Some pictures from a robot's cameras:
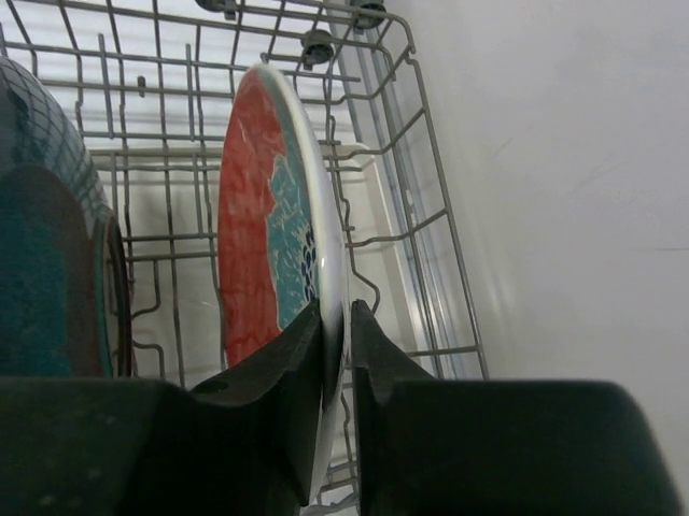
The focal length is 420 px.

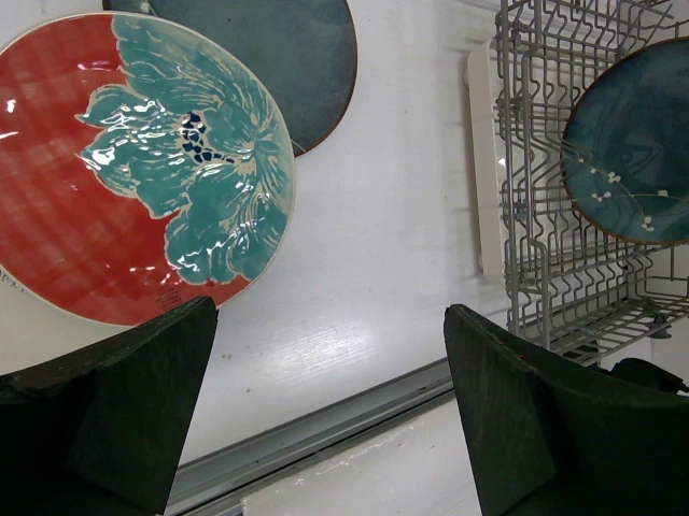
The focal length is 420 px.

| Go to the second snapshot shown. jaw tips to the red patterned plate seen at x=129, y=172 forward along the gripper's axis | 15.9 cm |
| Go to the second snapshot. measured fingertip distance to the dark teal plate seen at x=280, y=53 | 31.2 cm |
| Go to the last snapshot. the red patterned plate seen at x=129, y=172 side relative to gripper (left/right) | Left |
